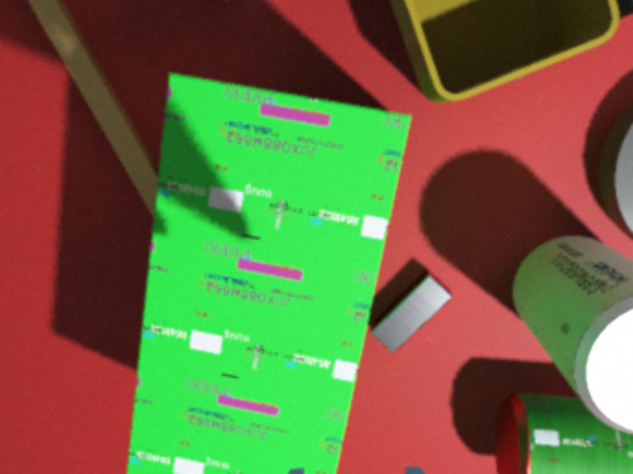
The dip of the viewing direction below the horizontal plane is 77°.
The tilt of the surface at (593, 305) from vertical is 0°.
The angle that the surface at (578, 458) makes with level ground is 27°.
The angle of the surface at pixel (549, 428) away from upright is 38°.
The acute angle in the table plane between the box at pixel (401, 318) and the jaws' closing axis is 47°.
